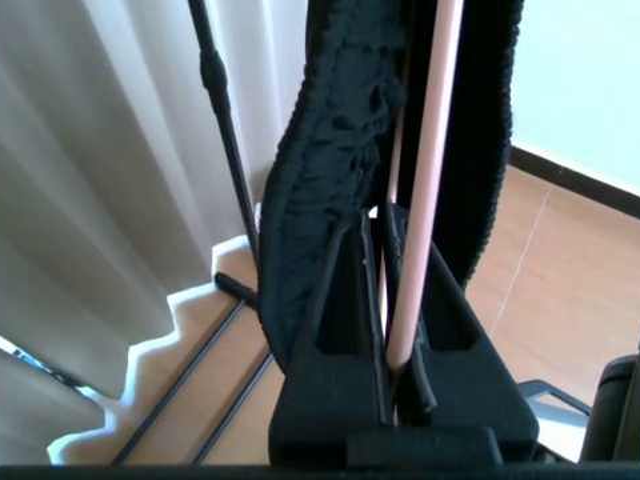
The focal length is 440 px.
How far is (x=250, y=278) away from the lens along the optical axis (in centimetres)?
131.0

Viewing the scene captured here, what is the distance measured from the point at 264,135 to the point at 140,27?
0.472m

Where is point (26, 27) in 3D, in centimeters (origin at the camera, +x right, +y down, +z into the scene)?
(-39.1, -28.4, 60.1)

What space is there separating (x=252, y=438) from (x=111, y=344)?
40.8 centimetres

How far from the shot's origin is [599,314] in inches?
48.48

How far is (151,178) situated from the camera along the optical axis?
0.899 metres

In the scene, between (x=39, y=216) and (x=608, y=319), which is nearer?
(x=39, y=216)

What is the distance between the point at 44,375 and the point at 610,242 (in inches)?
62.64

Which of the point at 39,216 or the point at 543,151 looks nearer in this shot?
the point at 39,216

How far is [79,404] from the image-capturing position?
3.256ft

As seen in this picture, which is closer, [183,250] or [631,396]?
[631,396]

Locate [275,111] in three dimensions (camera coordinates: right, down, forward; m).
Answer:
(-0.114, -0.337, 1.148)

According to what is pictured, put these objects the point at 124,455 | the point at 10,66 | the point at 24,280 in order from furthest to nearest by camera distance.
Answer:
the point at 124,455 > the point at 24,280 > the point at 10,66

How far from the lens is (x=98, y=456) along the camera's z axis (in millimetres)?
1061

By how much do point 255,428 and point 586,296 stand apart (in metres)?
1.023

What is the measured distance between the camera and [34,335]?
0.794 meters

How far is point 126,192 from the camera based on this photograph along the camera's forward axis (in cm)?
90.0

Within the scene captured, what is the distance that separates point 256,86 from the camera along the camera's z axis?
1049 millimetres

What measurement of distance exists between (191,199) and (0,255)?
1.498 ft

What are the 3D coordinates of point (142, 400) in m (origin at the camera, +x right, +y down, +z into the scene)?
(-0.451, 0.410, 1.133)

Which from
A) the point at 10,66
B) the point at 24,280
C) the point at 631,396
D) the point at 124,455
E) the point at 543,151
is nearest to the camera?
the point at 631,396

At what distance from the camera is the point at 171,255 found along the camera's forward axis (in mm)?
1115

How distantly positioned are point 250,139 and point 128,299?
498 mm
